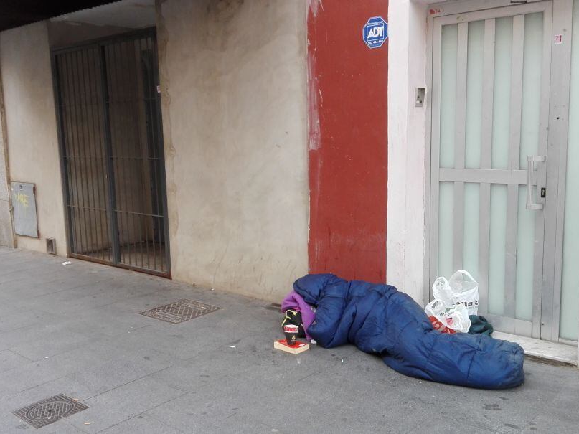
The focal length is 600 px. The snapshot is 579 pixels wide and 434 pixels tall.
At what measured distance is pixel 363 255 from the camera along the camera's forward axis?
202 inches

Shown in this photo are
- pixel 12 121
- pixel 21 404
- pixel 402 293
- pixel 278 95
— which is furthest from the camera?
pixel 12 121

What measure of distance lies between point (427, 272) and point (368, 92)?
60.8 inches

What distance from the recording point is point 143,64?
807cm

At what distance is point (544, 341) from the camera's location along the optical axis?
4417 millimetres

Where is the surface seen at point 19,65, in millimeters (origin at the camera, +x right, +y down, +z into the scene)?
(-3867, -2170, 8549)

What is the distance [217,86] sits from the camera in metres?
6.10

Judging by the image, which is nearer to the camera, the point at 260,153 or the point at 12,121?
the point at 260,153

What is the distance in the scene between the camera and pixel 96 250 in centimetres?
846

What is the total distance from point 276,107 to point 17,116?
16.6 ft

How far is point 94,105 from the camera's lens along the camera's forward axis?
7.92 m

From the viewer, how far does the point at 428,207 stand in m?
4.88

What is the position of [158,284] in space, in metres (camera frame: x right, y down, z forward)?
(-1.50, 0.77, 6.83)

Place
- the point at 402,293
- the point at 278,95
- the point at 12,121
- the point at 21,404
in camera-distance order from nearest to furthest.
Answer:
the point at 21,404, the point at 402,293, the point at 278,95, the point at 12,121

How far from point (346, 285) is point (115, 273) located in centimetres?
363

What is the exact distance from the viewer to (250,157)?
589 centimetres

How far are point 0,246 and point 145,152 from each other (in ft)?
9.37

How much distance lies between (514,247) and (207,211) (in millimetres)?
3228

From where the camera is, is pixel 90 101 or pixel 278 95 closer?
pixel 278 95

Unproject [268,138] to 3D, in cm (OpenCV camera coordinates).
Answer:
(-20, -74, 569)

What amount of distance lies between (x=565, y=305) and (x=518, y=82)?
5.36 ft

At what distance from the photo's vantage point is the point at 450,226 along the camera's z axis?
4823mm

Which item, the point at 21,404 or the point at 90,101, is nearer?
the point at 21,404
